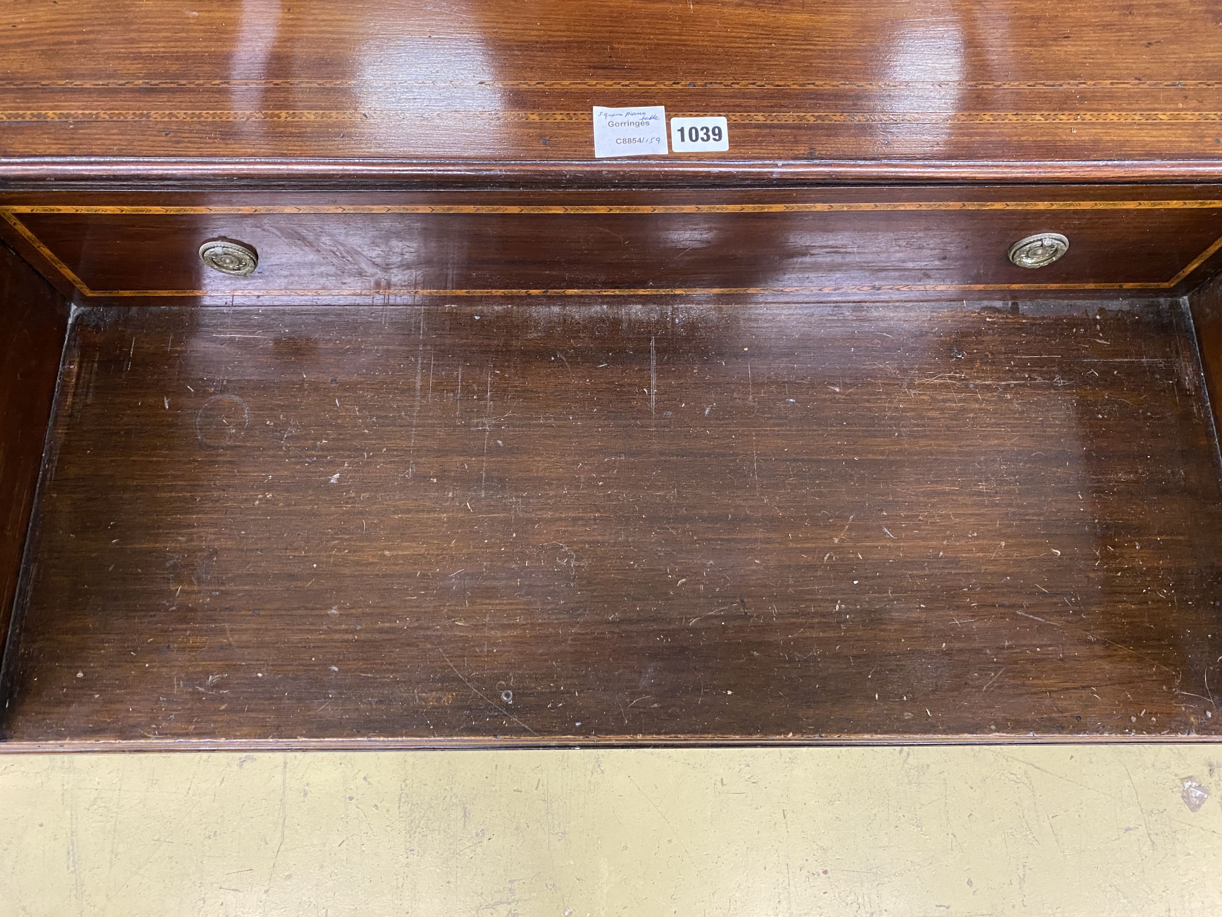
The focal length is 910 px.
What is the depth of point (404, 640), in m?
0.899
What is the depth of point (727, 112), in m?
0.805
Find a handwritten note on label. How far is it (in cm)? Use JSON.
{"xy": [629, 131], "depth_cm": 79.7}
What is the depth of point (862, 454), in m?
0.967
